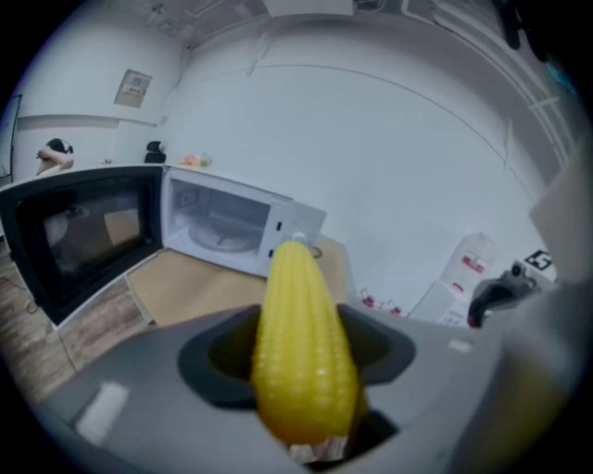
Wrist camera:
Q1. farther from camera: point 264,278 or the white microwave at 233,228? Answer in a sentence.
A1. Out of point 264,278 and the white microwave at 233,228, the one further from the camera is the white microwave at 233,228.

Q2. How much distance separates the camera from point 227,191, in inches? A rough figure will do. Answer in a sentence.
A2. The camera sees point 227,191 at a depth of 11in.

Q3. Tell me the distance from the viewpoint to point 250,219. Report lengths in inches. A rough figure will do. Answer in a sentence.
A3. Point 250,219 has a depth from the camera of 23in.

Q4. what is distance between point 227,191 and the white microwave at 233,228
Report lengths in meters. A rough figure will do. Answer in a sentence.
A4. Point 227,191 and the white microwave at 233,228 are 0.26m apart.

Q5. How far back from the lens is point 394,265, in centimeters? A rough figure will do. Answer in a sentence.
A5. From the lens, point 394,265 is about 95cm away.

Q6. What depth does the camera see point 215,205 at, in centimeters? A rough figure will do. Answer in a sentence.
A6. From the lens, point 215,205 is about 55cm away.

